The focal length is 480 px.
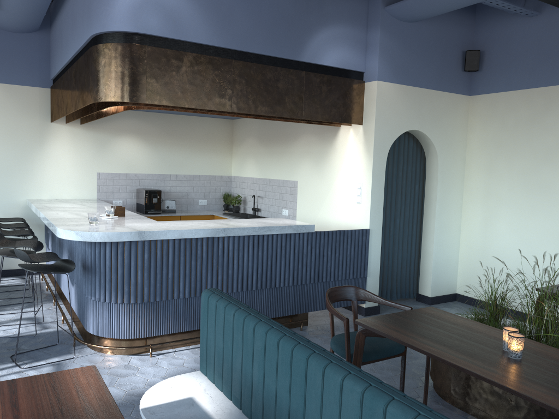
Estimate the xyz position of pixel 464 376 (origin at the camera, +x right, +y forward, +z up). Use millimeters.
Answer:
(1304, 3407, -1174)

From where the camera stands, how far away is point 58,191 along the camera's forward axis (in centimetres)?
709

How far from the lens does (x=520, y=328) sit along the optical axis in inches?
135

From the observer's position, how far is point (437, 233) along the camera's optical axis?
20.1 feet

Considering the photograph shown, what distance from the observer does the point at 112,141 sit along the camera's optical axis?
24.3 feet

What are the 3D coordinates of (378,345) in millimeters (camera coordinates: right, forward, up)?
(685, 3348, -942)

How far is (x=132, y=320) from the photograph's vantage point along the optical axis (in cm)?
421

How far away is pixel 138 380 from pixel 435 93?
458 cm

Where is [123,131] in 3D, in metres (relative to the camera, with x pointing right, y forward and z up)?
(-2.42, 7.49, 1.20)

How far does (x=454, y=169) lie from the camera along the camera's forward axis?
6.19 metres

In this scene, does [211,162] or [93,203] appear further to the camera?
[211,162]

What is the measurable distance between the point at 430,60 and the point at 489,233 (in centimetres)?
224

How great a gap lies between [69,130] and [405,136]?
4.77 m

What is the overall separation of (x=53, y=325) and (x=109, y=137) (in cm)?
338

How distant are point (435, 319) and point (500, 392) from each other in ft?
2.25

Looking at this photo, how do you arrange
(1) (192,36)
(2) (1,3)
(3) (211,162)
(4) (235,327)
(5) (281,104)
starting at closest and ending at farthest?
(4) (235,327), (1) (192,36), (5) (281,104), (2) (1,3), (3) (211,162)

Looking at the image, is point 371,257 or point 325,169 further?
point 325,169

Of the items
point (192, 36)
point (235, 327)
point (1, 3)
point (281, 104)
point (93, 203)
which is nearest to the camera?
point (235, 327)

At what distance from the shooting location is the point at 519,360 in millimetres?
2448

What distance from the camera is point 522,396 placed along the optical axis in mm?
2074

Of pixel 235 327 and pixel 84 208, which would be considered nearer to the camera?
pixel 235 327

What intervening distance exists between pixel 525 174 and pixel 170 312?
4237 millimetres

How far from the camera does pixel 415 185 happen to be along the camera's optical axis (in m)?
6.28
